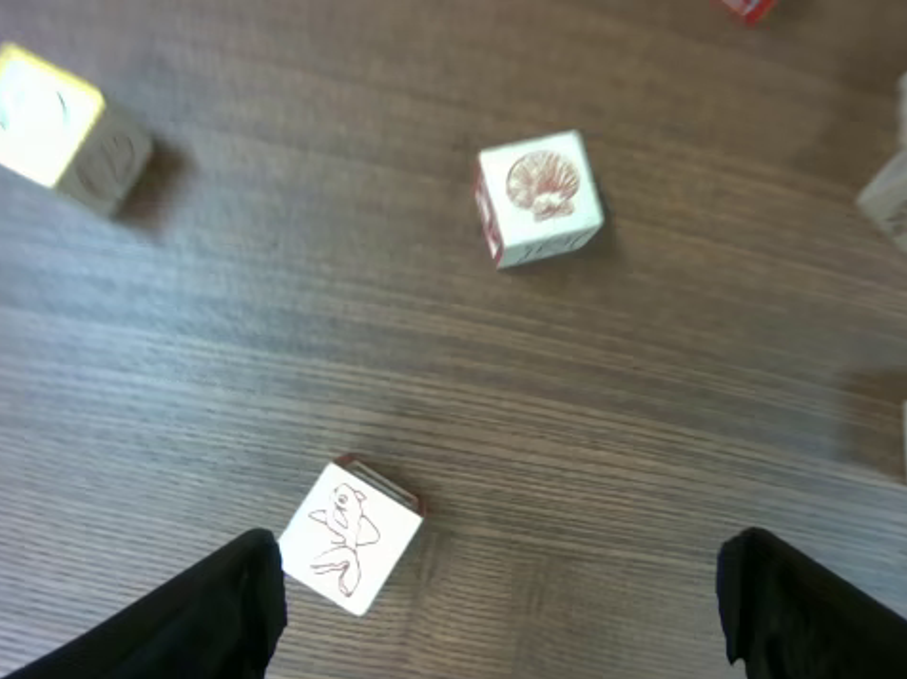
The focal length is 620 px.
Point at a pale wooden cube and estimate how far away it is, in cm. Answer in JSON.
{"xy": [37, 120], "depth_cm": 16.7}
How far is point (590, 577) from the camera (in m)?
0.20
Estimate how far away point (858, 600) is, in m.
0.07
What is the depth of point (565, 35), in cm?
22.0
